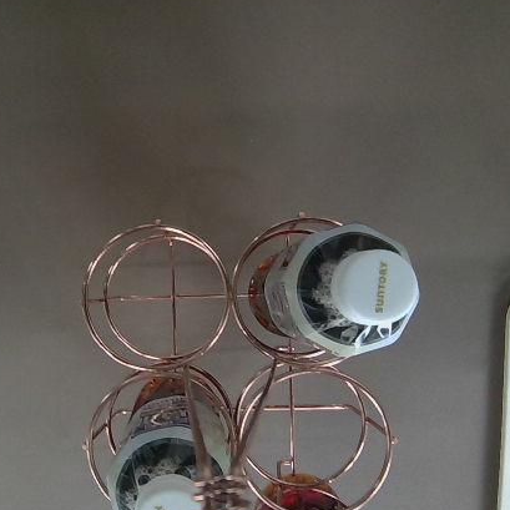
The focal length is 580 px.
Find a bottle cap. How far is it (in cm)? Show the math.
Location: (373, 286)
Opposite edges: (331, 292), (416, 282)
Apparent size = √((416 - 331)² + (292 - 282)²) = 86 px
Actual size ≈ 3.6 cm
Distance from the camera = focal length · actual size / apparent size = 580 · 3.6 / 86 = 24.3 cm
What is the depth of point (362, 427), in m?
0.507
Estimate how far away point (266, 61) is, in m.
0.461
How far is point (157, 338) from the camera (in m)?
0.497
